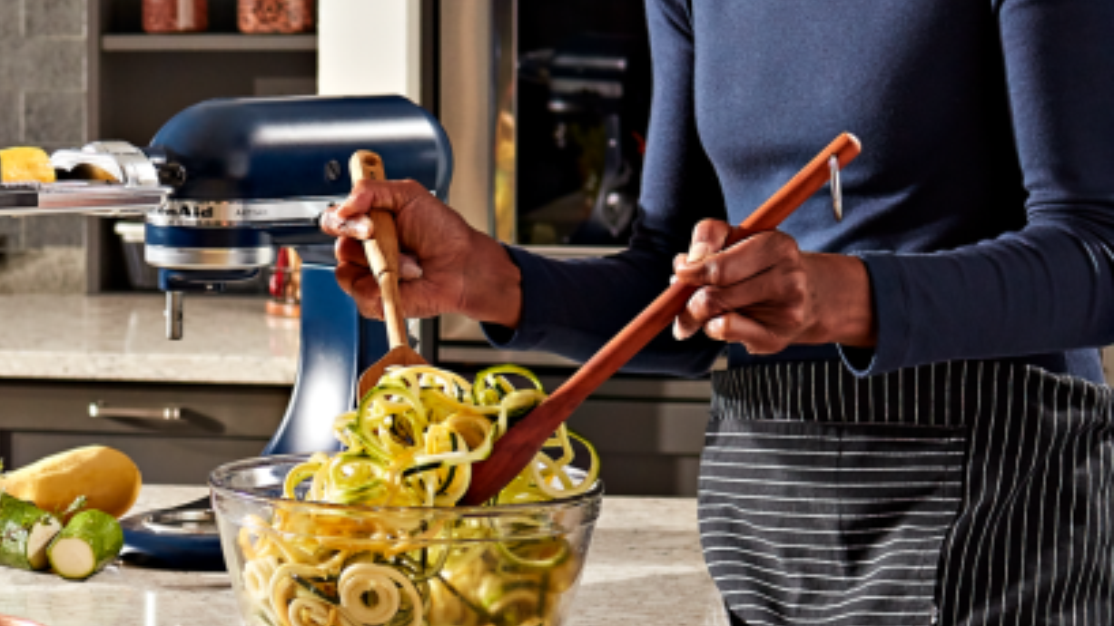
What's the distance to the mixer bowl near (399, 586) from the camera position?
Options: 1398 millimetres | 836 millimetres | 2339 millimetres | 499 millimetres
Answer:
1398 millimetres
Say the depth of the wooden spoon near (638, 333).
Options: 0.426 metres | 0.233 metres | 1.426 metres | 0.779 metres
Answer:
1.426 metres
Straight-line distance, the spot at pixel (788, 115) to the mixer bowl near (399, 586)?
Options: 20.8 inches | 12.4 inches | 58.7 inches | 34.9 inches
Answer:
20.8 inches
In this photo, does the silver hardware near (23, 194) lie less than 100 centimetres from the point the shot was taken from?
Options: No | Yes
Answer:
No
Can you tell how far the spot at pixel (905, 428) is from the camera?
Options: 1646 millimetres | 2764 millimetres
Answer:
1646 millimetres
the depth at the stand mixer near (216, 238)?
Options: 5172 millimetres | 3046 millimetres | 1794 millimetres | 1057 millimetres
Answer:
1794 millimetres
